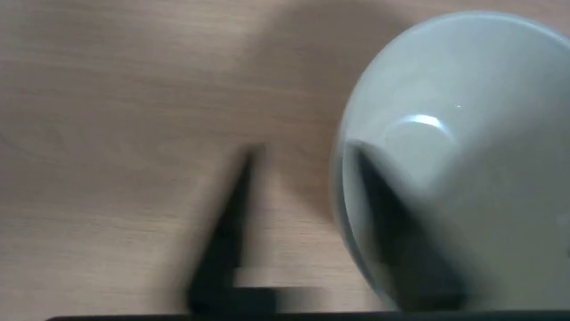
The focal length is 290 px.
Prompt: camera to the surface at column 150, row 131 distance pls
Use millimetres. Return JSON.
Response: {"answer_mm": 150}

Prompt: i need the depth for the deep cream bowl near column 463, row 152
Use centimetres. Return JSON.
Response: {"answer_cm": 14.2}

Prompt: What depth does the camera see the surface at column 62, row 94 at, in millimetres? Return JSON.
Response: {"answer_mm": 147}

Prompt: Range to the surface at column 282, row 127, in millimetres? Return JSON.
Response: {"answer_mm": 159}

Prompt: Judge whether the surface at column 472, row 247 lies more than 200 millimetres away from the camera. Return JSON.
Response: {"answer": false}

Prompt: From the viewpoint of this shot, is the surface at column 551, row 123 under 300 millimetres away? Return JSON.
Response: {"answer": true}

